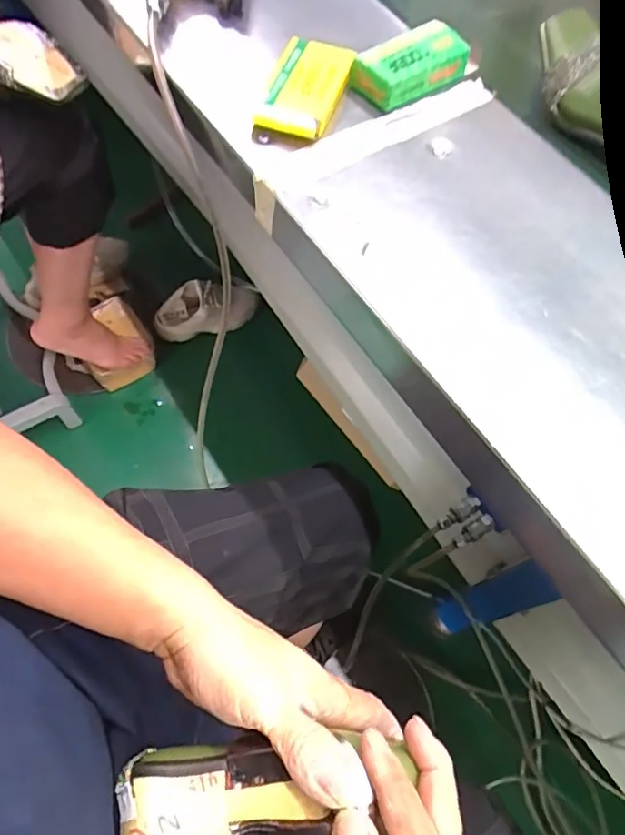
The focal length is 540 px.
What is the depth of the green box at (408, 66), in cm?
48.7
